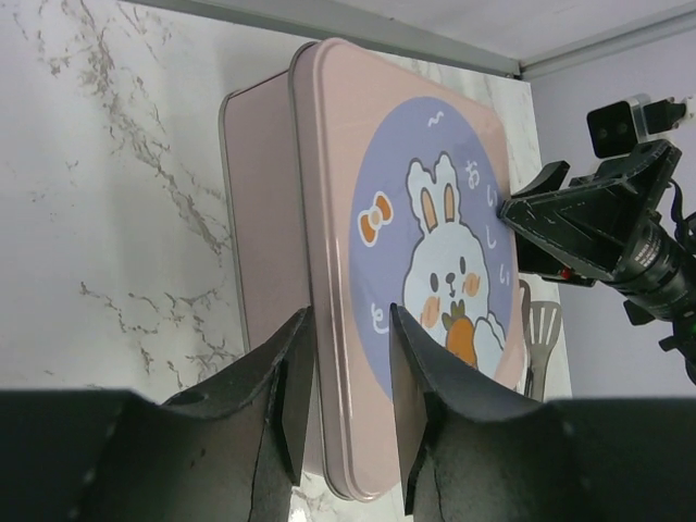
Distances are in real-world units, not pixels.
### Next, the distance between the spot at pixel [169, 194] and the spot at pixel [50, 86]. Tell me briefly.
About 2.0 inches apart.

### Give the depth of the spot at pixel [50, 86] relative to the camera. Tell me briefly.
Roughly 5.4 inches.

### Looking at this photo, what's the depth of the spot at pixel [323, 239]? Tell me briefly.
About 6.1 inches from the camera.

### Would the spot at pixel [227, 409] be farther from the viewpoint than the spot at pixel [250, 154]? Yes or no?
No.

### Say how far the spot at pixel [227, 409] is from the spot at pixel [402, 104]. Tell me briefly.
Around 6.5 inches, point to point.

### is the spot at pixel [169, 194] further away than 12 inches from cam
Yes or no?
No.

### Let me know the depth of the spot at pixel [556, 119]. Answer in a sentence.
Its depth is about 26.0 inches.

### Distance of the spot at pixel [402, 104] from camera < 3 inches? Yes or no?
No.

